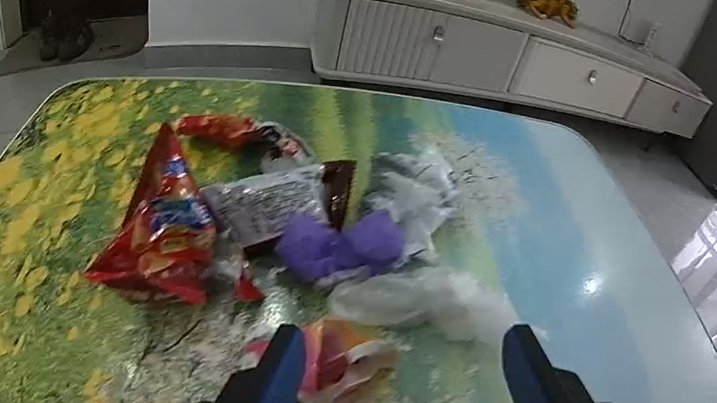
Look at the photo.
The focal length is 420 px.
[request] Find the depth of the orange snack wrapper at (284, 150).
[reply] 10.2 inches or so.
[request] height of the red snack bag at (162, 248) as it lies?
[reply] It stands 2.7 inches high.
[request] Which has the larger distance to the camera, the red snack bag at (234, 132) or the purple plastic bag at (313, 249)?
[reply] It's the red snack bag.
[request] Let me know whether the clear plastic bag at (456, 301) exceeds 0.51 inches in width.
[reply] yep
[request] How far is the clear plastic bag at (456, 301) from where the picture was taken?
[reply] It's 8.0 inches away.
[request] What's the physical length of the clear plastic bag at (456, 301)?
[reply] around 3.4 inches
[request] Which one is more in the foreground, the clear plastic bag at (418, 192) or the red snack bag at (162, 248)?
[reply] The red snack bag is nearer.
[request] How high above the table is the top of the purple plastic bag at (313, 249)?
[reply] Its top is 1.5 inches up.
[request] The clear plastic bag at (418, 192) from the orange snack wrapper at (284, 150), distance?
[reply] Approximately 3.6 inches.
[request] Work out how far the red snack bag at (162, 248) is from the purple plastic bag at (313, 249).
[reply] Around 3.0 inches.
